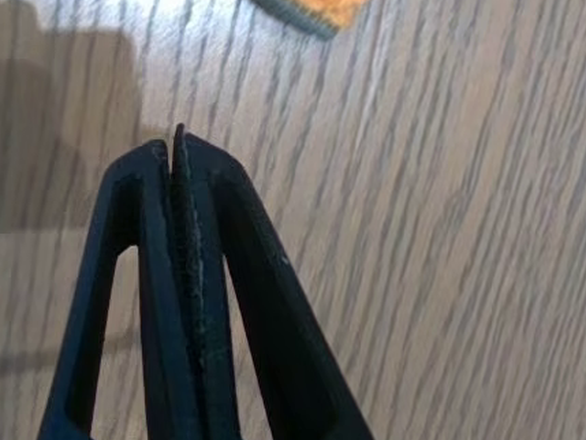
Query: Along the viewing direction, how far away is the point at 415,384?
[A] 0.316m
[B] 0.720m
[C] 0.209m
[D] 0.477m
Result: A
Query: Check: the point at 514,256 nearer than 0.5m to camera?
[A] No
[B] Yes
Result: B
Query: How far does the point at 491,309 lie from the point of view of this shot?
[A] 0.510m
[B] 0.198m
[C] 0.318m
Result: C
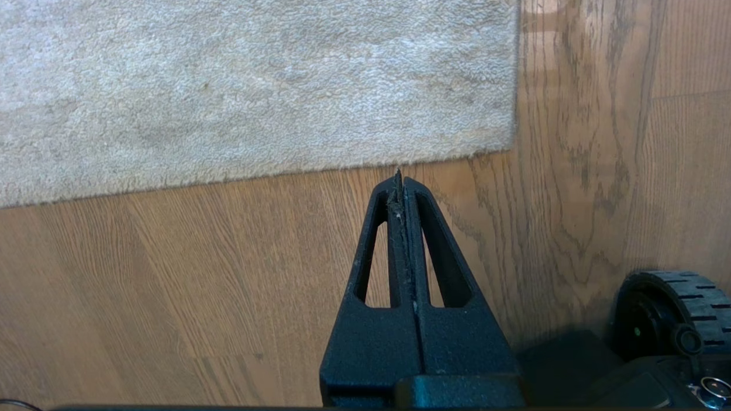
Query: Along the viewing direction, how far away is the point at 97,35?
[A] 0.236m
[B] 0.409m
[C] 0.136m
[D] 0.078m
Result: B
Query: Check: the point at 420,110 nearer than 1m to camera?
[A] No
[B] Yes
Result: B
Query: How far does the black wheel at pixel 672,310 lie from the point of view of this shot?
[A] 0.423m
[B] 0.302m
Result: A
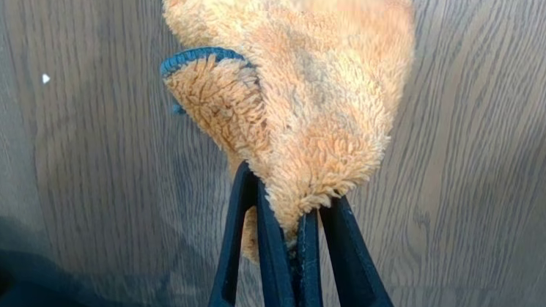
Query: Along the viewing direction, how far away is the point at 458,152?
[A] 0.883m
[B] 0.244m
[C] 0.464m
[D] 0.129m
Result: C
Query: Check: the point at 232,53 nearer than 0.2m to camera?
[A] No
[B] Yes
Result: B
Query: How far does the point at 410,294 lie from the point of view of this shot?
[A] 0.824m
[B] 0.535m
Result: B
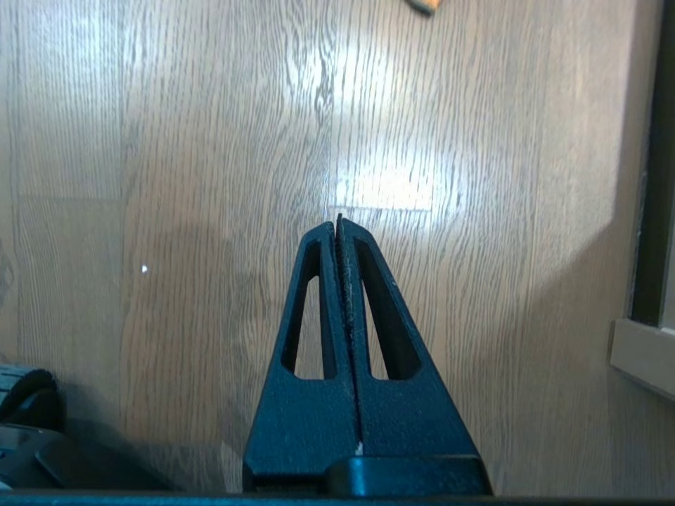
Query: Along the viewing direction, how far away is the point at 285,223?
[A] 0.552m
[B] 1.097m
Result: A
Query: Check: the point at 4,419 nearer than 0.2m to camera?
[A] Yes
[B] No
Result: B
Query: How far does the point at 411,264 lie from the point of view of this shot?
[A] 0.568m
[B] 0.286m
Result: A
